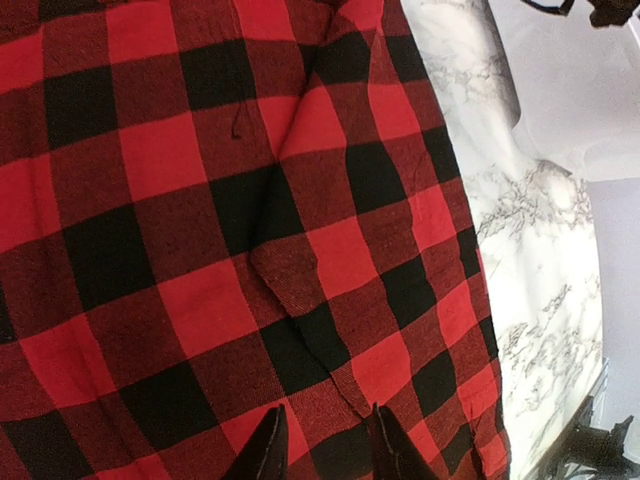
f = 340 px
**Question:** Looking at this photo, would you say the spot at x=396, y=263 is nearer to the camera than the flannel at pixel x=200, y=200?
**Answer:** Nope

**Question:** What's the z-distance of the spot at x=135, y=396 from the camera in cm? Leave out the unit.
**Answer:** 13.3

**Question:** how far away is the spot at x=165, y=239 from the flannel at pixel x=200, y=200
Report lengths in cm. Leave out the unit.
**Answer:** 2.6

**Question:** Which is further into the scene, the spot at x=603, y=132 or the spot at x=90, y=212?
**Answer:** spot at x=603, y=132

